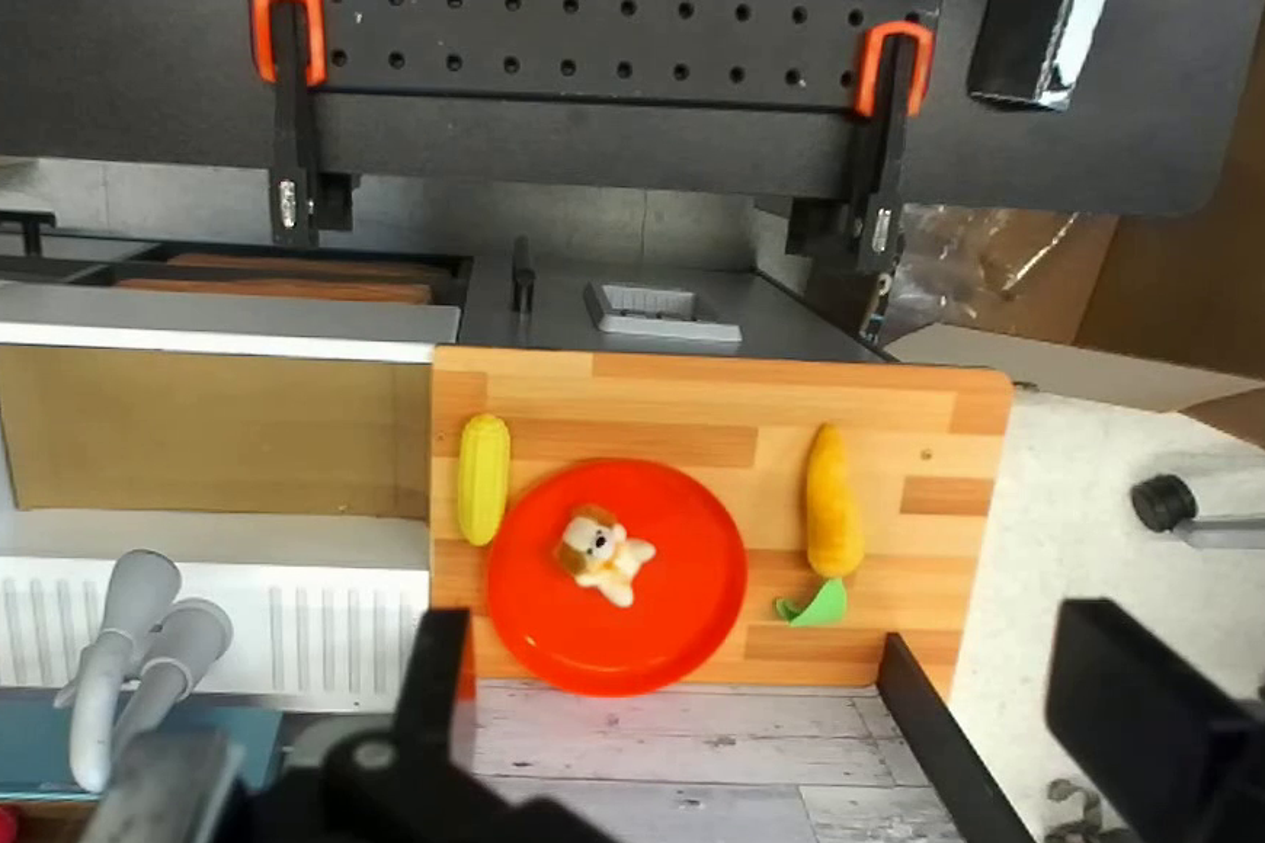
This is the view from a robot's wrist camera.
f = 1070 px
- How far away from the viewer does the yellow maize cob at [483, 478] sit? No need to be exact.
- Around 67 cm.
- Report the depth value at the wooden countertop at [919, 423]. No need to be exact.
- Around 71 cm.
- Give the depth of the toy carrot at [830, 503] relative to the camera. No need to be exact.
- Around 69 cm.
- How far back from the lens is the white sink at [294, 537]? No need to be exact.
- Around 80 cm.
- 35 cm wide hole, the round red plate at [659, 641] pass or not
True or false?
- True.
